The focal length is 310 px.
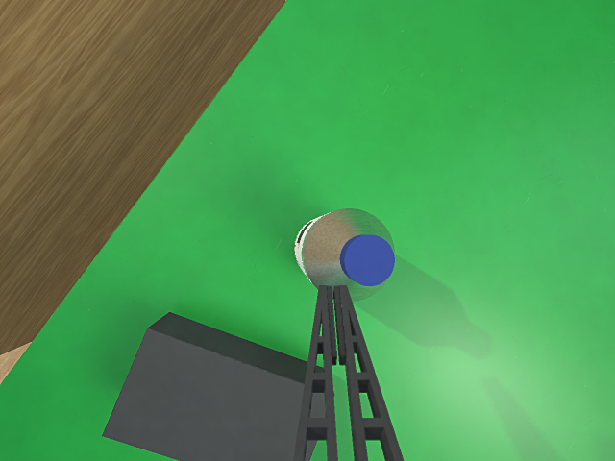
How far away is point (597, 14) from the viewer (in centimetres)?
37.6

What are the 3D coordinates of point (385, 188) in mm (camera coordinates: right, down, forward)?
(87, -47, 344)

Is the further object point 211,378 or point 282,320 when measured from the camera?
point 282,320

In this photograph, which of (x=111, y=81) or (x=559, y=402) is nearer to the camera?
(x=559, y=402)

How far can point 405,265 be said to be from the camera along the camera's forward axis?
0.346m

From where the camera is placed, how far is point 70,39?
0.507 meters

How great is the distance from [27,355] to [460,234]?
468mm

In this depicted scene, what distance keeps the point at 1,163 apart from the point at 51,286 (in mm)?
536

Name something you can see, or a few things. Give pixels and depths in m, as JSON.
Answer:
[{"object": "box", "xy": [210, 397], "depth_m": 0.266}, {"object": "bottle", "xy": [356, 255], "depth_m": 0.178}]

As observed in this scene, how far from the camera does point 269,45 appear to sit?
333mm

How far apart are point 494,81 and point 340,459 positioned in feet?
1.510

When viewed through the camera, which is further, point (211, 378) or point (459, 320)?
point (459, 320)

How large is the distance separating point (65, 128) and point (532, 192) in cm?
79.6

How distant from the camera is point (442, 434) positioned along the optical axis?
34.7cm

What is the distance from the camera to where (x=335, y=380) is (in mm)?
335

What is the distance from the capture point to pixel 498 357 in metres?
0.356

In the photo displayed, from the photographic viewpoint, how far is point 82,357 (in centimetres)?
30.9

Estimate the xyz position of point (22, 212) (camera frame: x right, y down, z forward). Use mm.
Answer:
(-595, -37, 646)
